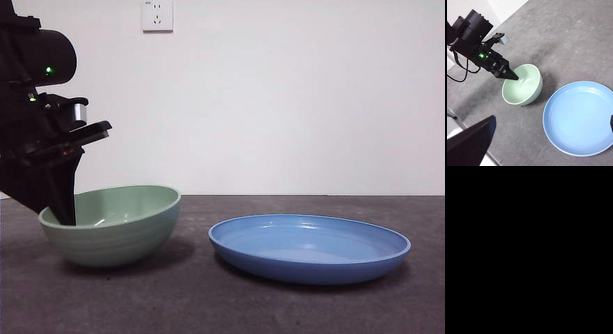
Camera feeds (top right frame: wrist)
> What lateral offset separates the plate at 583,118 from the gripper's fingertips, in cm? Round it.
For the plate at 583,118: 8 centimetres right.
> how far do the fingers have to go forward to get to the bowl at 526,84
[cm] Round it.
38 centimetres.
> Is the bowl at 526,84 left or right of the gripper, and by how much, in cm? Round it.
Looks like 9 centimetres left.
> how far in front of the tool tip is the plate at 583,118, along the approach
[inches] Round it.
Looks like 9 inches.
